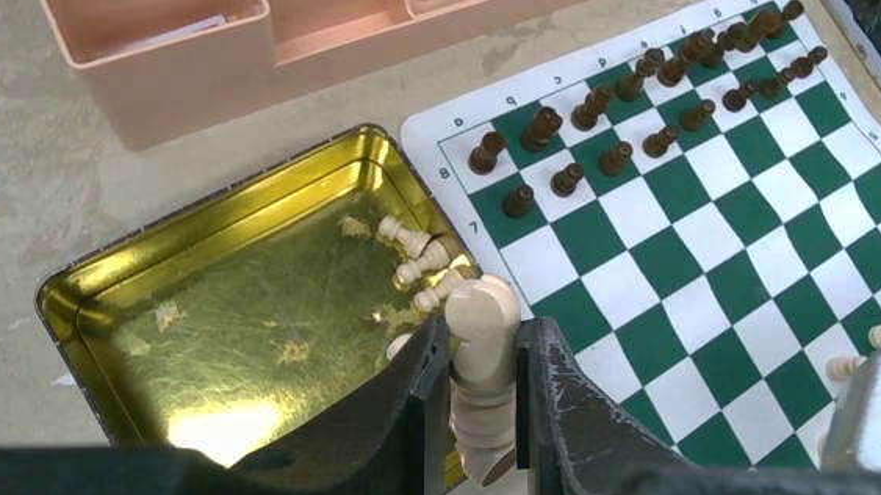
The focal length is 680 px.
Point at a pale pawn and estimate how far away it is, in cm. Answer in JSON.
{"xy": [395, 229], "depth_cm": 36.1}
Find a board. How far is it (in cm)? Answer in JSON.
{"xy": [717, 268], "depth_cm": 42.8}
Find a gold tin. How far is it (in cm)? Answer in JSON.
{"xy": [224, 321], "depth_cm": 33.5}
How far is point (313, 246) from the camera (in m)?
0.36
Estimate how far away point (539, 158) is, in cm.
41.6
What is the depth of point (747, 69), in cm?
48.5
